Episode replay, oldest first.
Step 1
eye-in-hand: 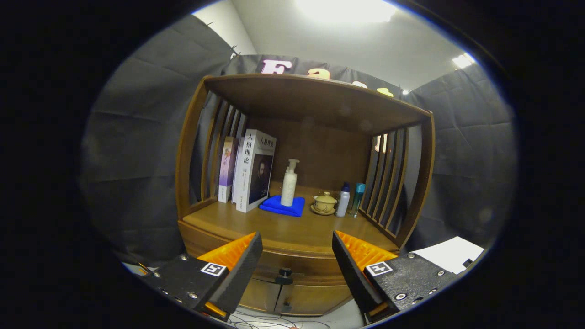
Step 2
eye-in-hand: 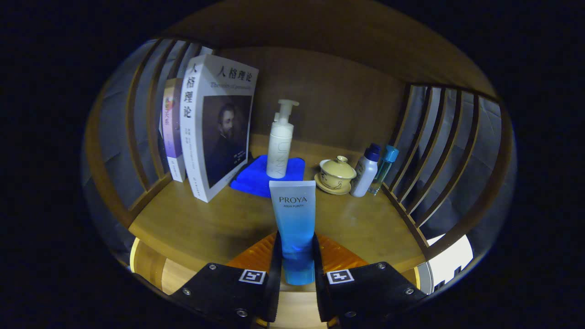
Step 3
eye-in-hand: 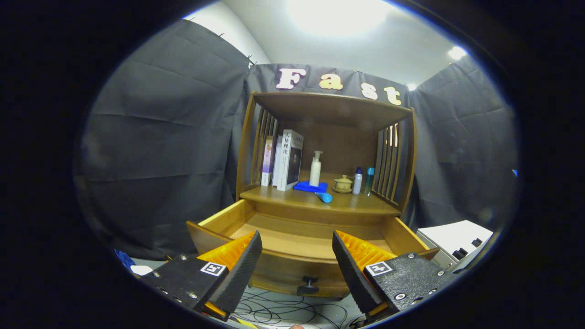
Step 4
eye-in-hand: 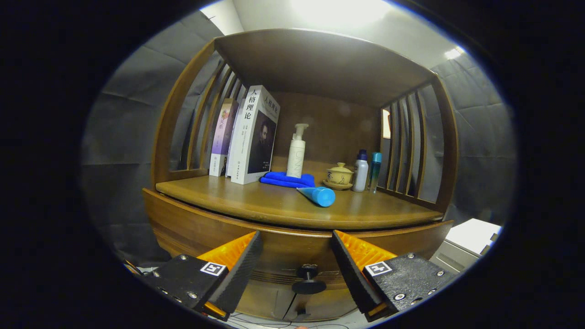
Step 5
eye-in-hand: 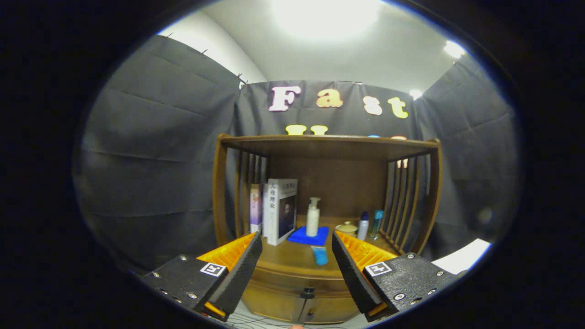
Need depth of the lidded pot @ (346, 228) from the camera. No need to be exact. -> Roughly 0.48 meters.
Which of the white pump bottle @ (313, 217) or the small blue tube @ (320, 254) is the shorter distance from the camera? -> The small blue tube.
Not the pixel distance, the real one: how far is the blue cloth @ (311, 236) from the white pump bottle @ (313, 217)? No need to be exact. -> Roughly 0.08 meters.
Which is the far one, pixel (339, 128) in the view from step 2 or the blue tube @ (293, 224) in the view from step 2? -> Pixel (339, 128) in the view from step 2.
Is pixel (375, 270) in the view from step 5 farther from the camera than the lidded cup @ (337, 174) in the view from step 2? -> No.
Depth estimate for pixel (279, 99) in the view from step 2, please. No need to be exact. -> Roughly 0.31 meters.
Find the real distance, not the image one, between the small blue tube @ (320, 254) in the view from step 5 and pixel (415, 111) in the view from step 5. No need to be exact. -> Roughly 1.62 meters.
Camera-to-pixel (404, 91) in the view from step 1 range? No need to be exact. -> Roughly 1.13 meters.
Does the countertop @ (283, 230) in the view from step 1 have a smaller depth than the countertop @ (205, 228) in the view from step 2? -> No.
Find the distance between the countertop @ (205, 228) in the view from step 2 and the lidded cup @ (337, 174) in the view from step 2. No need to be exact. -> Roughly 0.25 meters.
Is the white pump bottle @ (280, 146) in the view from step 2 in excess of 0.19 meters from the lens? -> Yes.
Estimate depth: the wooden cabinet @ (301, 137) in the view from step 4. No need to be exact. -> Roughly 0.40 meters.
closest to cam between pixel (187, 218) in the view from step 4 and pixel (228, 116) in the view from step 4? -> Pixel (187, 218) in the view from step 4.
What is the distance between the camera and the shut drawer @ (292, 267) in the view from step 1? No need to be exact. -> Roughly 0.24 meters.
